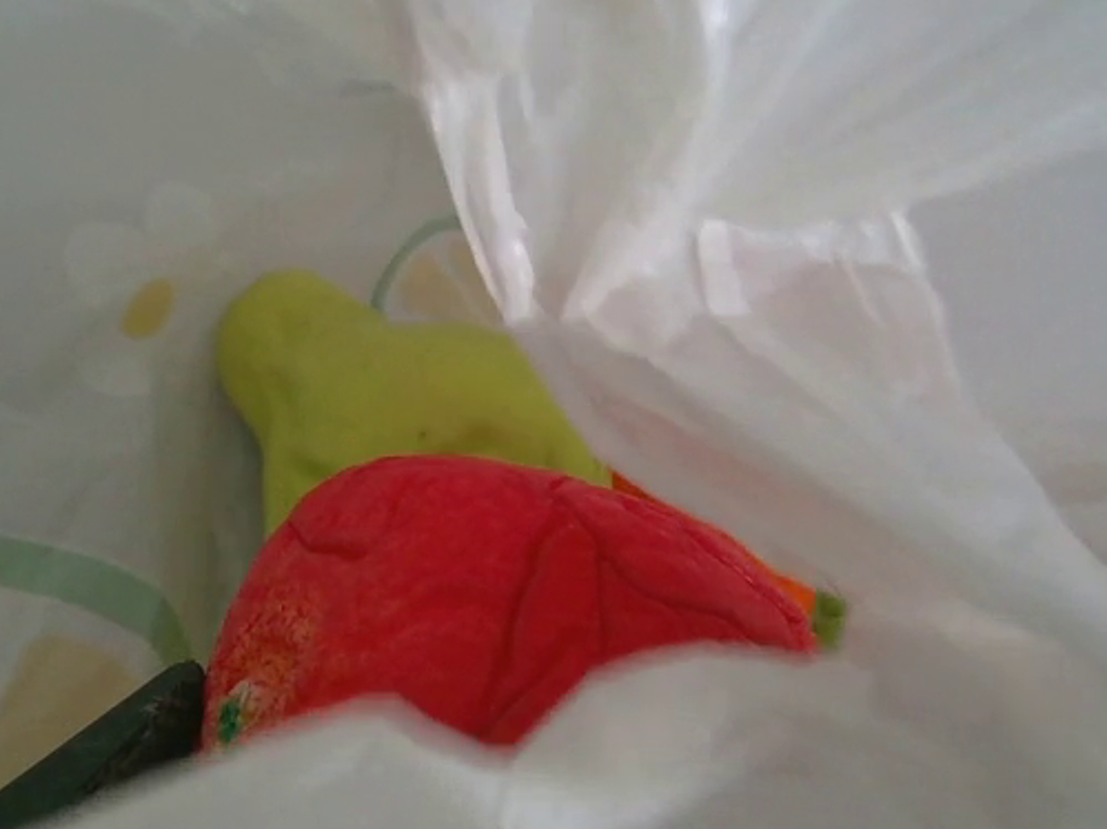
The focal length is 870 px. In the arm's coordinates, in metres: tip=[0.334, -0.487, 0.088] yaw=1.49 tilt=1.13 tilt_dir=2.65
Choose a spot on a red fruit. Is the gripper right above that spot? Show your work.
Red fruit: pixel (498, 595)
Where the gripper would land: (506, 708)
Offset right in the image: about -0.013 m
Offset up in the image: about 0.007 m
Image right, in the arm's axes = (cos(yaw), sin(yaw)) = (cos(1.49), sin(1.49)) = (0.081, 0.997)
Image up, in the arm's axes = (-sin(yaw), cos(yaw)) = (-0.997, 0.081)
Move = offset right * image right + offset up * image up = -0.013 * (0.081, 0.997) + 0.007 * (-0.997, 0.081) = (-0.008, -0.012) m
New position = tip + move = (0.334, -0.487) + (-0.008, -0.012) = (0.326, -0.499) m
Length of the move = sqrt((-0.008)^2 + (-0.012)^2) = 0.014 m
Lined up (within 0.02 m)? 0.014 < 0.02, so yes
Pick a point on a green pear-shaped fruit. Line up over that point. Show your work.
Green pear-shaped fruit: pixel (376, 397)
Where the gripper would land: (506, 708)
Offset right in the image: about 0.002 m
Offset up in the image: about 0.055 m
Image right, in the arm's axes = (cos(yaw), sin(yaw)) = (cos(1.49), sin(1.49)) = (0.081, 0.997)
Image up, in the arm's axes = (-sin(yaw), cos(yaw)) = (-0.997, 0.081)
Move = offset right * image right + offset up * image up = 0.002 * (0.081, 0.997) + 0.055 * (-0.997, 0.081) = (-0.055, 0.006) m
New position = tip + move = (0.334, -0.487) + (-0.055, 0.006) = (0.279, -0.481) m
Length of the move = sqrt((-0.055)^2 + 0.006^2) = 0.055 m
Lined up already (within 0.02 m)? 0.055 >= 0.02, so no
